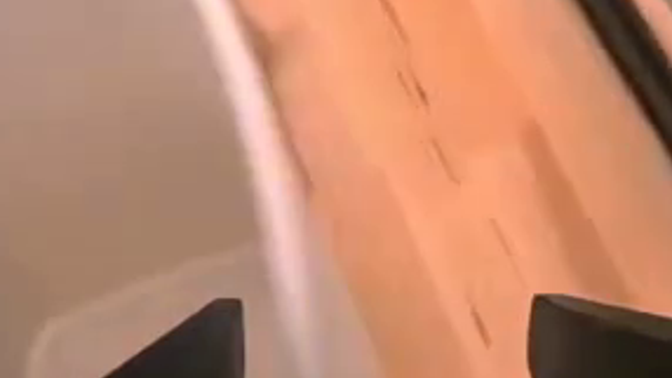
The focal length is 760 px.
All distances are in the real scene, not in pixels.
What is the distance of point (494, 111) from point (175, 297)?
0.20 metres

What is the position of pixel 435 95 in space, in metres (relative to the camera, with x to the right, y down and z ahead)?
(0.056, -0.053, 0.433)

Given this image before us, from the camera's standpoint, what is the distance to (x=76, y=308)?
39.6cm

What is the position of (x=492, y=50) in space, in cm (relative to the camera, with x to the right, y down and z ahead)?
(8.8, -7.9, 43.6)

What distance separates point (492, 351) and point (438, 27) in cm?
18.7

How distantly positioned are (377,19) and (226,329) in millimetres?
379

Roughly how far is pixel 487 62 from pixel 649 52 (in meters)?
0.09

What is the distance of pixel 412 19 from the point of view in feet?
1.48

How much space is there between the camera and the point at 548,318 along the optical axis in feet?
0.33

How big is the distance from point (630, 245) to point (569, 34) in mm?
124

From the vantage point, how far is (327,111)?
0.44 m

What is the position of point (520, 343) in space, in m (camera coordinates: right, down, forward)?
(0.092, 0.078, 0.385)

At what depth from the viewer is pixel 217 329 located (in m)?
0.09

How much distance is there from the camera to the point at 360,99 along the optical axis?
17.32 inches

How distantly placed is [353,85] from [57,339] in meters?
0.21

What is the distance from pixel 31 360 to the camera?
0.39 metres

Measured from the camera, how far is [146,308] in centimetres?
39.6

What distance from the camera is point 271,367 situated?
15.67 inches
